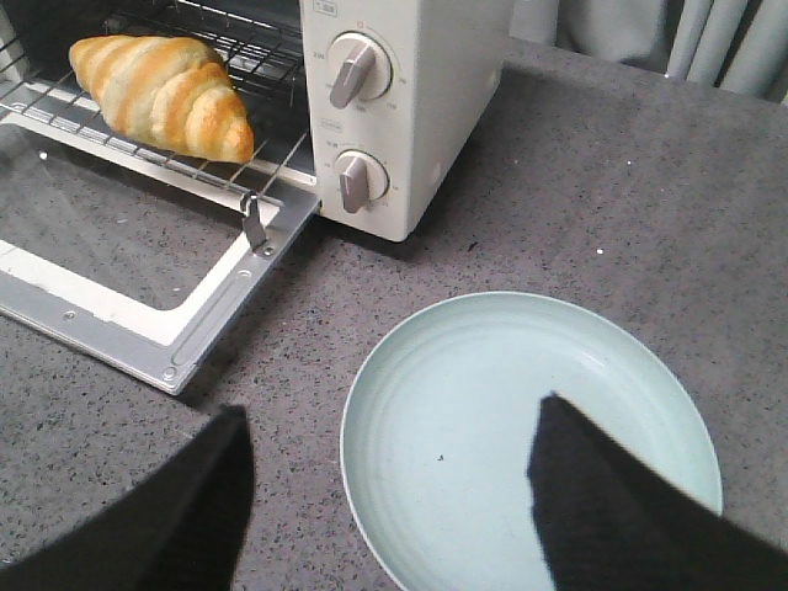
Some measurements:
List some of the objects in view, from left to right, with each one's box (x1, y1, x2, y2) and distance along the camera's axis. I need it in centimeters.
1. white toaster oven: [0, 0, 512, 394]; 42.2 cm
2. croissant: [69, 36, 254, 163]; 35.7 cm
3. light green plate: [341, 292, 722, 591]; 34.9 cm

